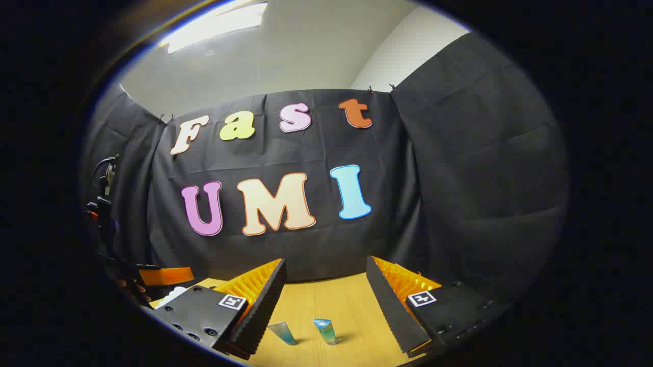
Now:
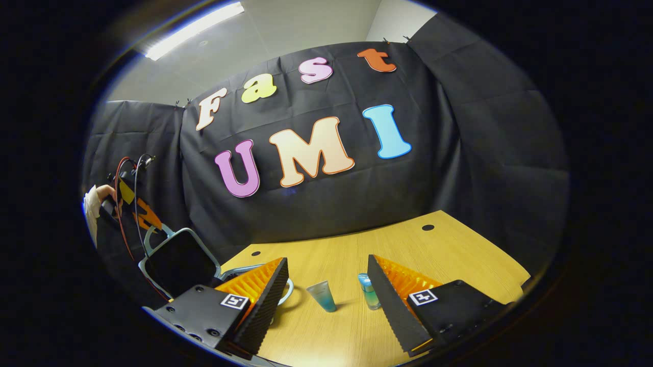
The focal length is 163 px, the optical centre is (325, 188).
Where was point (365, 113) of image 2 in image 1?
[332, 172]
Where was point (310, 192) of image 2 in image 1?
[270, 243]
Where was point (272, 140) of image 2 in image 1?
[240, 187]
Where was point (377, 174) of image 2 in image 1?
[336, 233]
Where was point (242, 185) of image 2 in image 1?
[205, 224]
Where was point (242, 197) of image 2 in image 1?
[204, 235]
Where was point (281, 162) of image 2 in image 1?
[246, 211]
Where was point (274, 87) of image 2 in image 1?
[252, 130]
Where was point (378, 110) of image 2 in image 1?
[345, 171]
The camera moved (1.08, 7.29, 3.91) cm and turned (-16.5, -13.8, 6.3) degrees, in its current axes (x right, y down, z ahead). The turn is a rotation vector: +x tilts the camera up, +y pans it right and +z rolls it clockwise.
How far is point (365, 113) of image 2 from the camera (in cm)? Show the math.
Same point in image 1: (332, 172)
Lens distortion: too large to triangulate
Depth ≈ 67.0 cm
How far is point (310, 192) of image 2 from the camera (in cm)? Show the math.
Same point in image 1: (270, 243)
Lens distortion: too large to triangulate
Depth ≈ 73.5 cm
